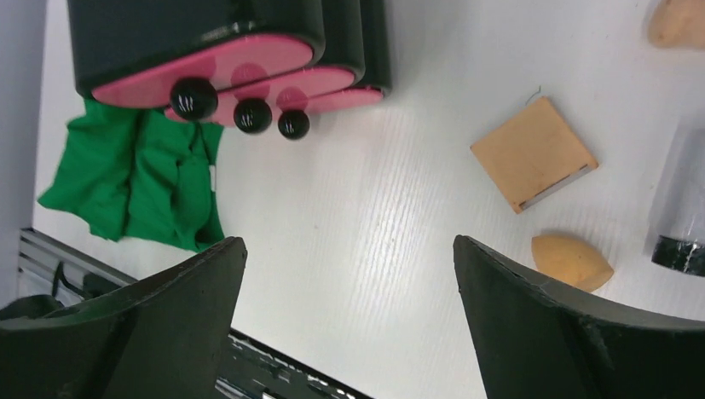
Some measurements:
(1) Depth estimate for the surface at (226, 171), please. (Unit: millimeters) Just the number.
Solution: 434
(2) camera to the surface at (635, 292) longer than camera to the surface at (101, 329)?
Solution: yes
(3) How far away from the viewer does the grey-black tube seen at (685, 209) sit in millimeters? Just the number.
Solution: 232
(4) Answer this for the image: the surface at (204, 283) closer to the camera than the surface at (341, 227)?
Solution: yes
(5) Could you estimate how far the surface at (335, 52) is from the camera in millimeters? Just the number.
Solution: 239
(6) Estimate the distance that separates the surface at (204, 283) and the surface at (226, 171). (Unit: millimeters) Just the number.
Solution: 348
